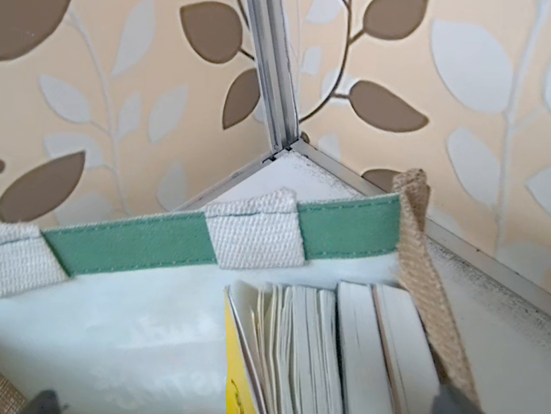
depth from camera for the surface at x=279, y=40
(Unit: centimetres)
57.6
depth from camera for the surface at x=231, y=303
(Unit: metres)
0.197
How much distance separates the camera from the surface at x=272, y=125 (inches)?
25.9
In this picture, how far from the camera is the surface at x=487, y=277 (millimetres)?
450
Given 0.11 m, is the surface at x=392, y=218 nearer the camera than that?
Nope
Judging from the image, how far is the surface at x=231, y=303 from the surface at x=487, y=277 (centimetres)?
33.5
